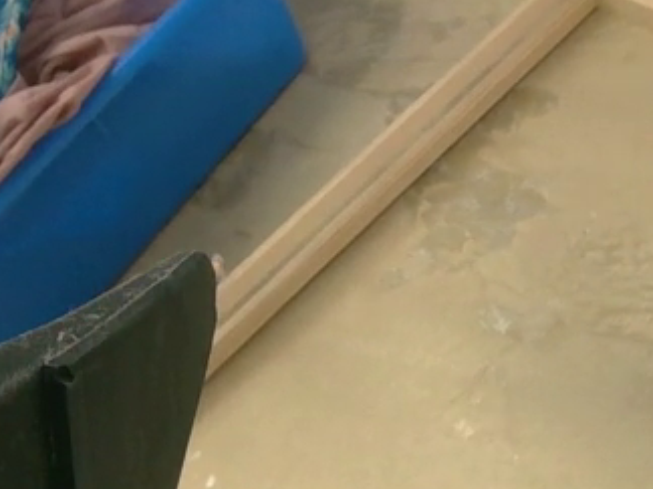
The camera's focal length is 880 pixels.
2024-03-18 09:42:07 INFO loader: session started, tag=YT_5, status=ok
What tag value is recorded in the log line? The recorded tag value is YT_5.
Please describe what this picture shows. The picture shows a dark gripper part at the lower left, a blue container holding fabric at the upper left, and a pale wooden strip lying diagonally across a worn, beige surface.
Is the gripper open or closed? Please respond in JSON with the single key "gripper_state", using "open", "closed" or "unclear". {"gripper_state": "unclear"}
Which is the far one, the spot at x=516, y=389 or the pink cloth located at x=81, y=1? The pink cloth located at x=81, y=1.
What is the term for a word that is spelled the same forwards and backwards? Such a word is called a palindrome.
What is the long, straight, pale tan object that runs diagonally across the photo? It appears to be a strip of wood with a groove along its length.
